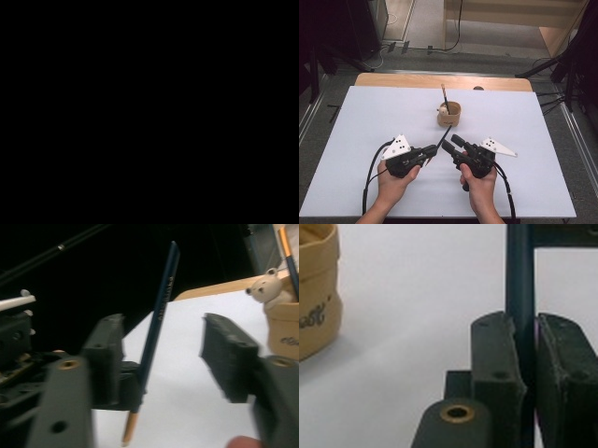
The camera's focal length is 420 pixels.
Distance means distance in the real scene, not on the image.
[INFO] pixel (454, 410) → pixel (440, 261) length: 34 cm.
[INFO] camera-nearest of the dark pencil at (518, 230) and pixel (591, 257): The dark pencil at (518, 230).
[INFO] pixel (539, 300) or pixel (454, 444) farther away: Pixel (539, 300).
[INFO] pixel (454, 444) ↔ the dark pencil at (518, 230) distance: 6 cm.
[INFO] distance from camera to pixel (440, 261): 40 cm.
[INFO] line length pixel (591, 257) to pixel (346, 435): 34 cm.
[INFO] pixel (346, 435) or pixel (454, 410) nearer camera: Pixel (454, 410).
